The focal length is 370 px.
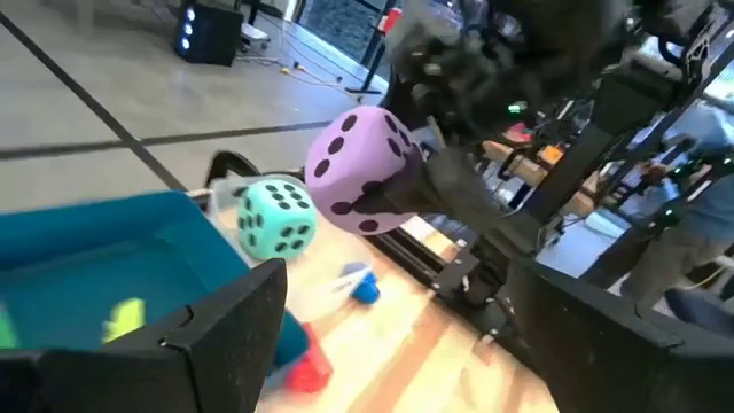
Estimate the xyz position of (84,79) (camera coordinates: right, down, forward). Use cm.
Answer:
(-178.6, -81.6, 229.9)

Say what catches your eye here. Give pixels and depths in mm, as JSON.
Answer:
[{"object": "cyan die", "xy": [275, 218], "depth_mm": 454}]

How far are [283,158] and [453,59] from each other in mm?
2450

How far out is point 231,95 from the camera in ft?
9.965

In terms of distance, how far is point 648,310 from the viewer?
7.2 cm

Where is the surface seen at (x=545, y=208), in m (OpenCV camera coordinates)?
(0.236, -0.002, 0.495)

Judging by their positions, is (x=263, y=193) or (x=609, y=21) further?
(x=263, y=193)

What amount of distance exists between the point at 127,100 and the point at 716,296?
12.239ft

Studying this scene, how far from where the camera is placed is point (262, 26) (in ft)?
15.796

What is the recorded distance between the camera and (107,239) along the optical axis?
1.319 ft

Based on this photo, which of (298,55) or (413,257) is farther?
(298,55)

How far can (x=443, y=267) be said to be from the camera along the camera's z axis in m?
0.639

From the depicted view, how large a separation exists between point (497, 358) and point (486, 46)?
46.2cm

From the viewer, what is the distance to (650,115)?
412 millimetres

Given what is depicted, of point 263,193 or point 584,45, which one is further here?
point 263,193

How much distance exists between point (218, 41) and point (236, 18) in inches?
10.22

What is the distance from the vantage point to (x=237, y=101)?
2999 mm

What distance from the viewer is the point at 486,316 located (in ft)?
1.883
